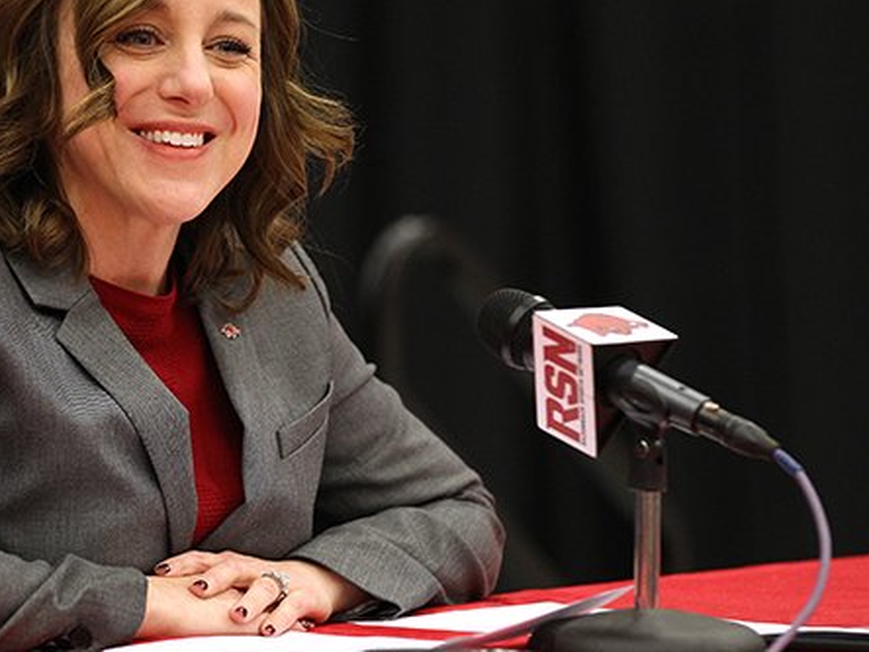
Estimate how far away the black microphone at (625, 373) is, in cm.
370.9
